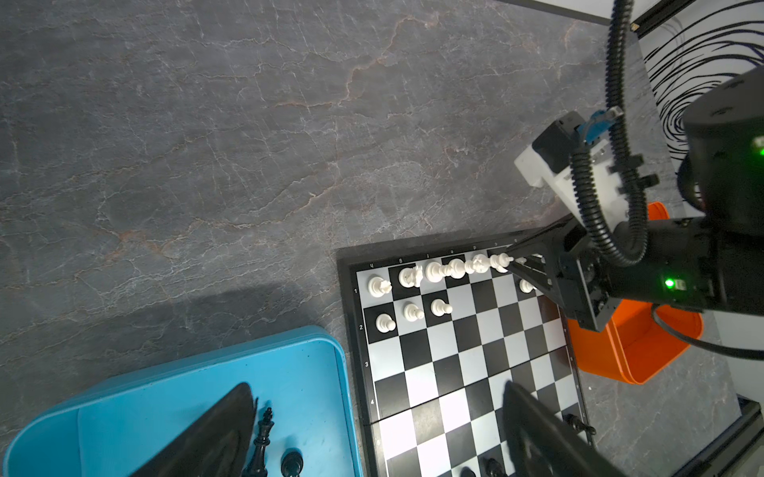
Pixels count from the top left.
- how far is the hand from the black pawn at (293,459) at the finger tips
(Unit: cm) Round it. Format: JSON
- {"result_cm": 18}
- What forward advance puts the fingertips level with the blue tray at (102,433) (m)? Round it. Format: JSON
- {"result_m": 0.06}
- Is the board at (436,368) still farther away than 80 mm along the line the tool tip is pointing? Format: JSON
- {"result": true}
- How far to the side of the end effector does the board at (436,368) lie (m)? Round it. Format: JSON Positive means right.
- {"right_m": 0.06}
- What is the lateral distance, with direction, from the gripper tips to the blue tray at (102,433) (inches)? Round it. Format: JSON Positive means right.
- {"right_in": -8}
